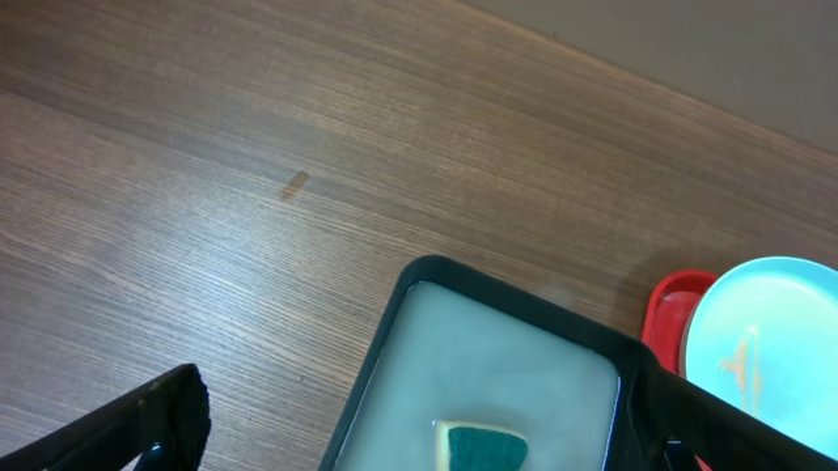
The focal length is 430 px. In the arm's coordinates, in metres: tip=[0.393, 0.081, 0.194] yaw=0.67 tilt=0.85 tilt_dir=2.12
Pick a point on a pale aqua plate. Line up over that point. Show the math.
Pale aqua plate: pixel (761, 339)
Going straight down, the gripper lands at: (377, 400)
Error right in the picture ~ 0.300 m
Error up in the picture ~ 0.045 m
Picture right, in the arm's axes = (cos(yaw), sin(yaw)) = (cos(0.67), sin(0.67)) = (0.784, 0.621)
Picture up, in the arm's axes = (-sin(yaw), cos(yaw)) = (-0.621, 0.784)
Move = error right * picture right + error up * picture up = 0.300 * (0.784, 0.621) + 0.045 * (-0.621, 0.784) = (0.207, 0.222) m
Goal = tip + move = (0.393, 0.081) + (0.207, 0.222) = (0.600, 0.303) m
Length of the move = sqrt(0.207**2 + 0.222**2) = 0.304 m
Lined up before moving (within 0.02 m)? 0.304 >= 0.02, so no
